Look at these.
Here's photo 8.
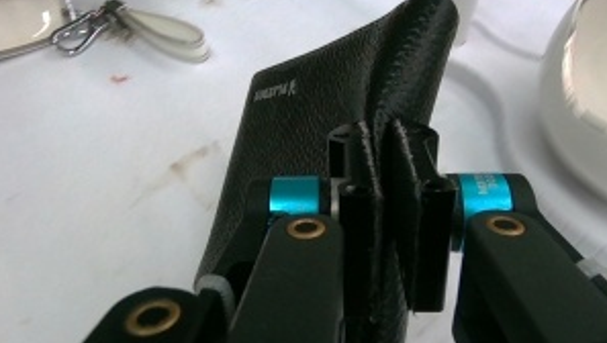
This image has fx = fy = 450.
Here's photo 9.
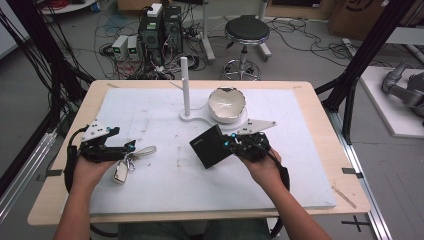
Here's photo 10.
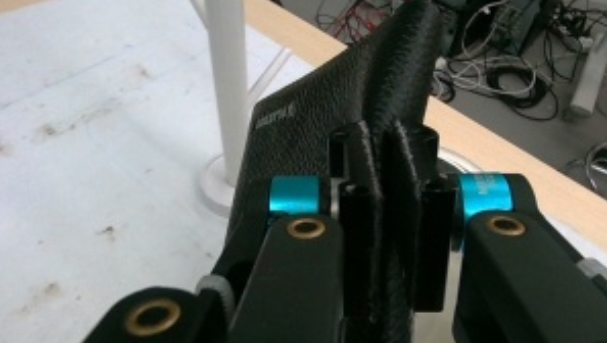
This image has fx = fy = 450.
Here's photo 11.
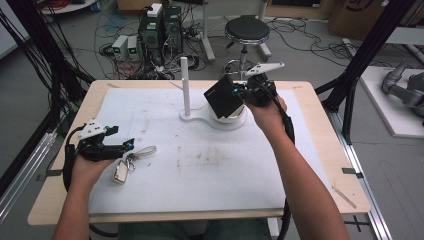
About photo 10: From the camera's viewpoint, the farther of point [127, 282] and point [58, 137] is point [58, 137].
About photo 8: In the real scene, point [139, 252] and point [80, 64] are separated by 6.5 inches, point to point.
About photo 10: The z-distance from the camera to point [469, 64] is 59.5 inches.
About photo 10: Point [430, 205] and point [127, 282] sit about 10.5 inches from each other.
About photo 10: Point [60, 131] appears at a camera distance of 15.2 inches.
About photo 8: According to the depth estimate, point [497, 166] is 10.1 inches from the camera.
